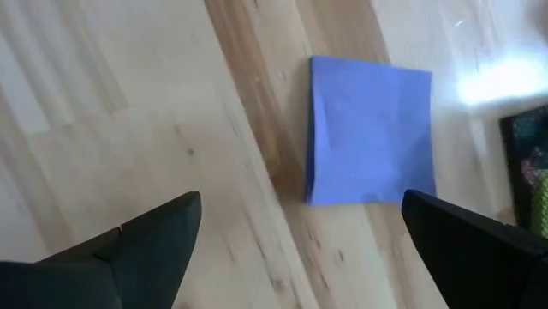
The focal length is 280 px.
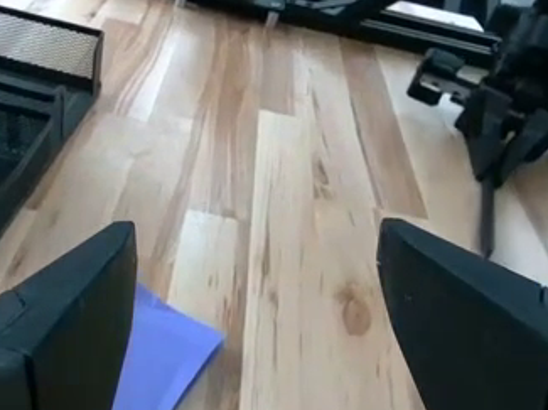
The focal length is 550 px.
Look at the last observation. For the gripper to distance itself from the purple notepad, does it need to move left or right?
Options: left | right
right
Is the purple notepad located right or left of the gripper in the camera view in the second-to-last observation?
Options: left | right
right
